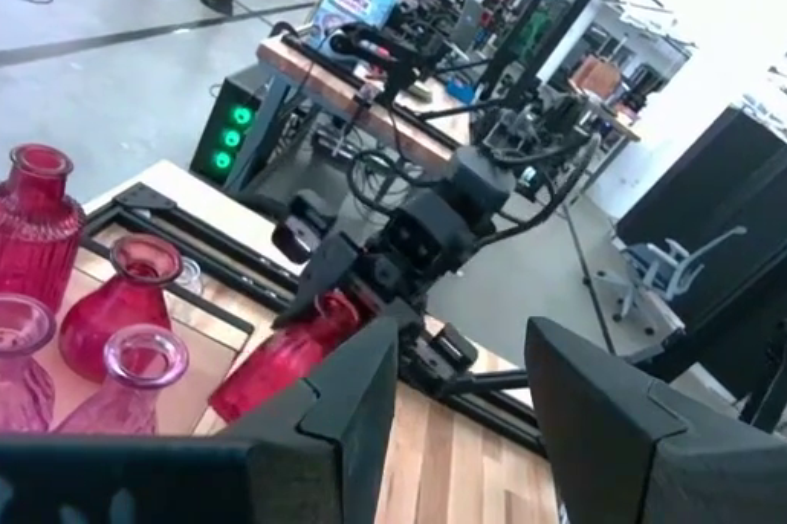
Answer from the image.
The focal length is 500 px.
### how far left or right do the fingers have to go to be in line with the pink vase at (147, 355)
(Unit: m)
left: 0.135 metres

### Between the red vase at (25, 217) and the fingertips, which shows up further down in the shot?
the fingertips

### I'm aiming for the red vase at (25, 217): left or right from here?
left

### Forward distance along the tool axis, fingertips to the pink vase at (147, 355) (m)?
0.096 metres

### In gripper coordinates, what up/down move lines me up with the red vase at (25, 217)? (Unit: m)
down: 0.025 metres

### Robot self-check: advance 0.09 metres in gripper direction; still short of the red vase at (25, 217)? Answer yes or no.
yes

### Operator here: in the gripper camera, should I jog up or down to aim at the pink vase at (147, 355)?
down

